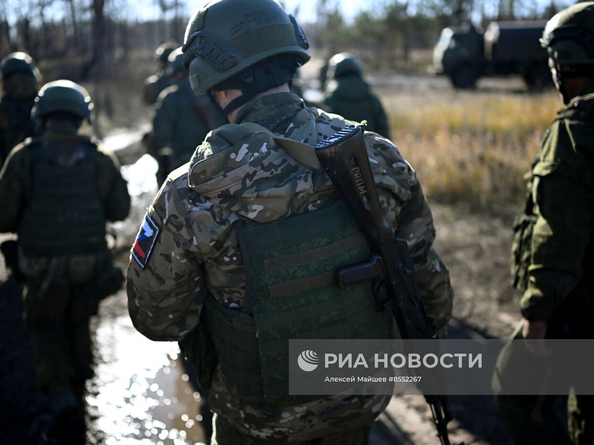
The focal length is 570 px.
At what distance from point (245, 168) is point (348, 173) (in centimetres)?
32

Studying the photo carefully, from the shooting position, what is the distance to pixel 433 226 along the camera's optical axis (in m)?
2.16

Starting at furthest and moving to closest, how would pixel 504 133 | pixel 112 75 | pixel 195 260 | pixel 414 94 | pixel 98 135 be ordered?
pixel 112 75, pixel 414 94, pixel 98 135, pixel 504 133, pixel 195 260

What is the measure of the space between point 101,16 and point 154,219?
25370mm

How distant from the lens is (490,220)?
6.27 m

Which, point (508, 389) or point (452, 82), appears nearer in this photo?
point (508, 389)

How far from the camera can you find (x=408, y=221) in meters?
2.08

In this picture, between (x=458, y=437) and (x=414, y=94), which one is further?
(x=414, y=94)

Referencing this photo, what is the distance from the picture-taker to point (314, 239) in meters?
1.78

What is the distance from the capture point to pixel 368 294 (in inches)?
76.1

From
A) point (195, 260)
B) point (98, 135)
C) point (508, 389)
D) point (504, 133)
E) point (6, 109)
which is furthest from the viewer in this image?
point (98, 135)

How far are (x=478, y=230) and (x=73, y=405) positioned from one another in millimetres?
4401

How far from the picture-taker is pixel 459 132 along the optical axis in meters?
9.42

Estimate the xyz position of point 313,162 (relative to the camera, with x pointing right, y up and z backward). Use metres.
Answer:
(0.05, 0.19, -1.78)

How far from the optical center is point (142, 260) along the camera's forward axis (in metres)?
1.85

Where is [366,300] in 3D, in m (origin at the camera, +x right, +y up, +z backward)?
(0.23, -0.26, -1.93)

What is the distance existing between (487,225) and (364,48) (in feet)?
174

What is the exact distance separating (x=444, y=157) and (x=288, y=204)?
615 cm

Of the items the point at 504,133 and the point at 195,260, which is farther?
the point at 504,133

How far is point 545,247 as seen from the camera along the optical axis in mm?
2364

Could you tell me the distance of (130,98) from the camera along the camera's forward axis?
65.6 ft

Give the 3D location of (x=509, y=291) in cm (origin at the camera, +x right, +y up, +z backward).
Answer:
(174, -56, -473)

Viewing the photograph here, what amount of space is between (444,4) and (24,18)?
3045 cm
